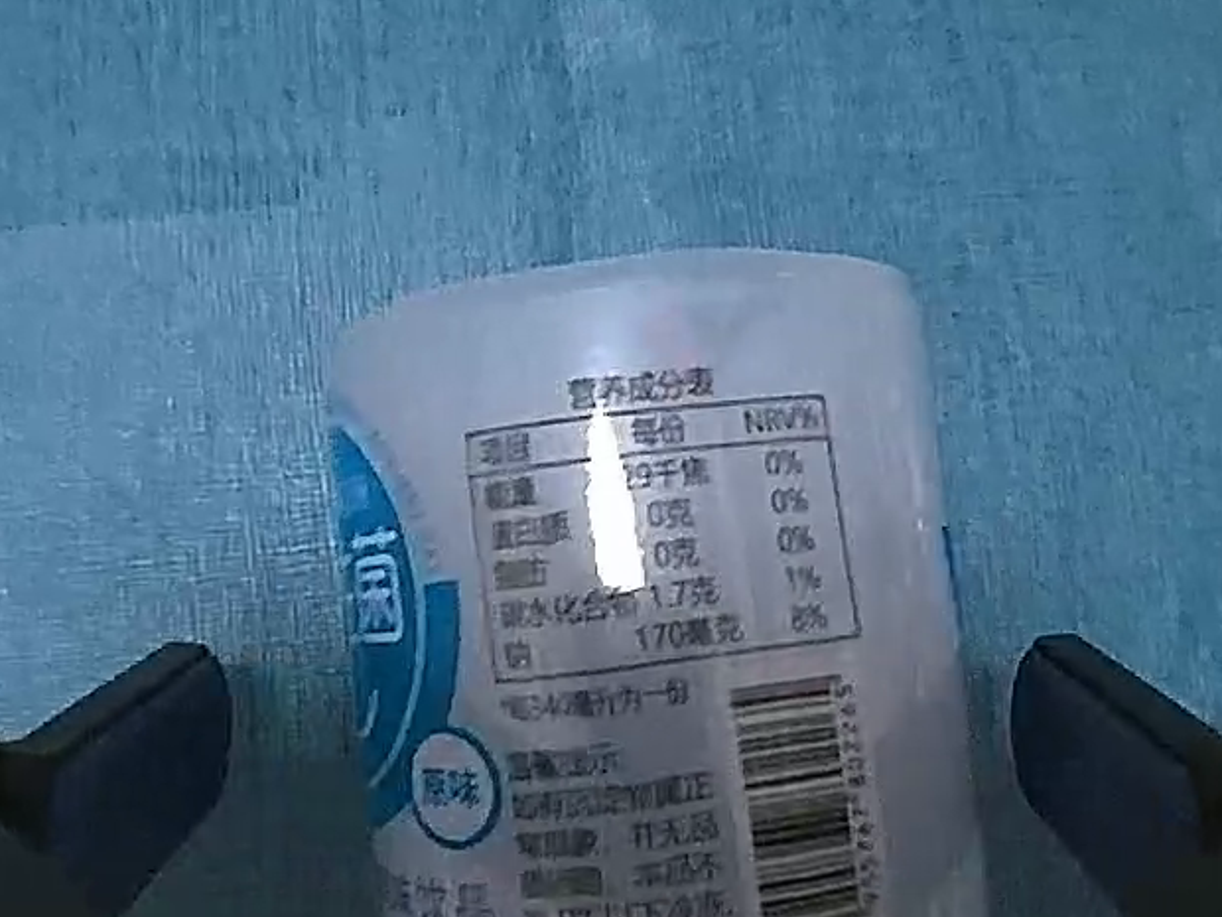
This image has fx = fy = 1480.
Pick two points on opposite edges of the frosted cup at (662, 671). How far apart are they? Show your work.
Physical size ≈ 5.3 cm
Endpoints: (355, 705), (959, 639)
Size in pixels = sqrt((959 - 355)^2 + (705 - 639)^2) = 608 px
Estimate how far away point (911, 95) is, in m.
0.199
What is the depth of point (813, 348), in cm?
12.4
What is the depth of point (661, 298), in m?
0.123
